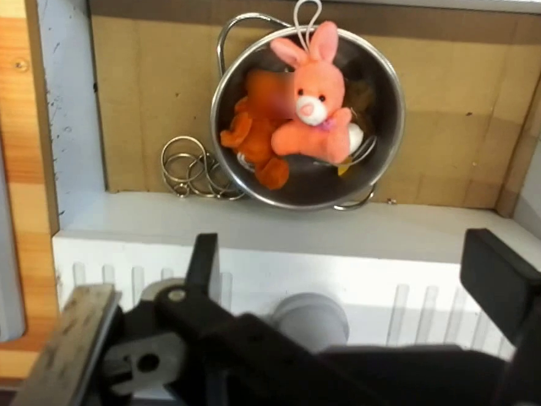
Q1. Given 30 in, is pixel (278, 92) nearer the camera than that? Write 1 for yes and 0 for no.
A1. 1

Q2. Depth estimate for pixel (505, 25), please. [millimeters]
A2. 301 mm

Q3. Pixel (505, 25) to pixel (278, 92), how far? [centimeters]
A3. 16.2 cm

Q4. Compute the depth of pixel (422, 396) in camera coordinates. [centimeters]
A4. 8.0 cm

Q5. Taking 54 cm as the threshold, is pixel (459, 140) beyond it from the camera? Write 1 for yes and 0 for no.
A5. 0

